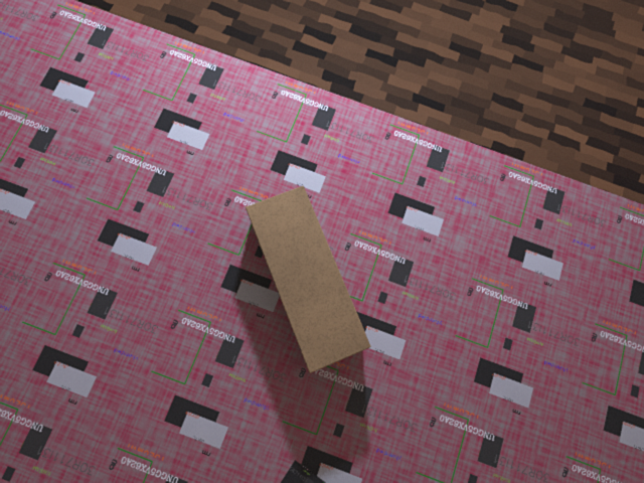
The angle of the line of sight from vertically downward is 13°.
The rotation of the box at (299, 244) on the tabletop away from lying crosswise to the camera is 68°.
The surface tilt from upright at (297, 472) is 82°.
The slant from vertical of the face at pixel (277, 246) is 90°.
